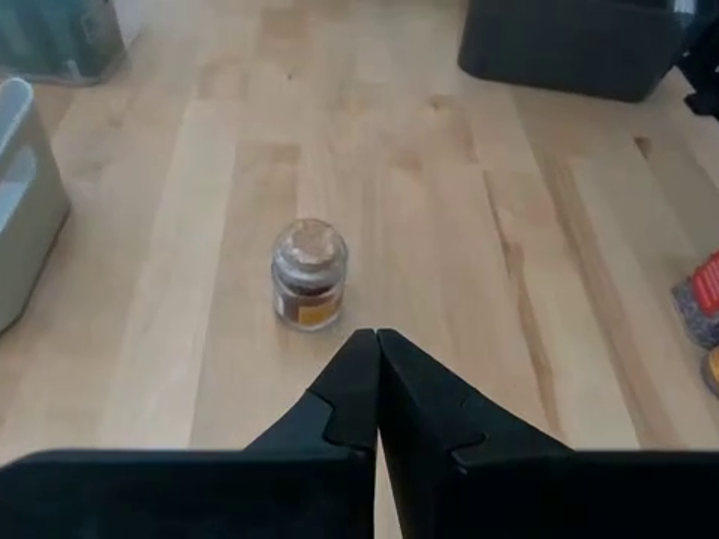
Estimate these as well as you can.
depth from camera for point (184, 120)
(in centimetres) Answer: Seen from the camera, point (184, 120) lies at a depth of 37.9 centimetres.
I'm trying to figure out how much farther back point (439, 479) is than point (27, 473). Any idea in centimetres? Answer: The extra depth of point (439, 479) over point (27, 473) is 3.2 centimetres.
how far is it point (276, 162) to point (439, 479)
(in centimetres) Answer: In the real scene, point (276, 162) and point (439, 479) are separated by 32.4 centimetres, point to point.
Distance of point (184, 120) relative to point (376, 202) in centimetres? Answer: Measured in 3D, the distance from point (376, 202) to point (184, 120) is 17.0 centimetres.
